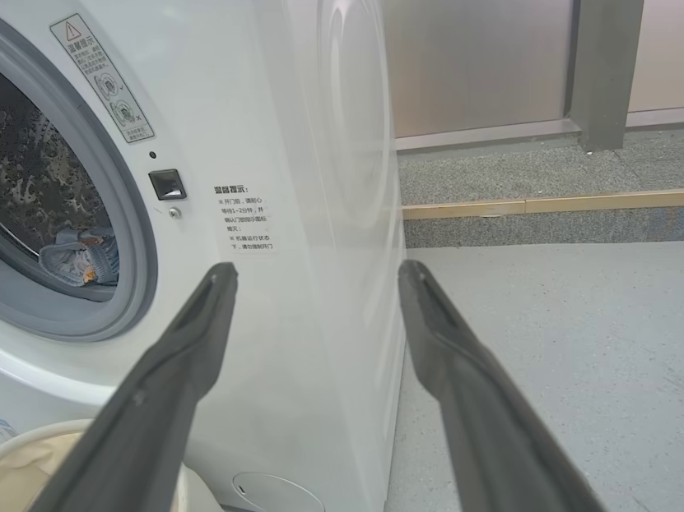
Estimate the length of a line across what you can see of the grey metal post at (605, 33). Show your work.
True size ≈ 15.2 cm
Edge pixels: (573, 30), (638, 37)
Apparent size = √((638 - 573)² + (37 - 30)²) = 65 px
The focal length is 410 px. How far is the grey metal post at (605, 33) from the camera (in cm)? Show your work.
Depth = focal length × true size / apparent size = 410 × 15.2 / 65 = 95.9 cm
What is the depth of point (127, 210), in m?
0.310
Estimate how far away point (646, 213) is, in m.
0.829
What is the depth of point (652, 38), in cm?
96.0
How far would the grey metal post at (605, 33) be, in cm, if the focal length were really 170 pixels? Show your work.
Depth = focal length × true size / apparent size = 170 × 15.2 / 65 = 39.8 cm
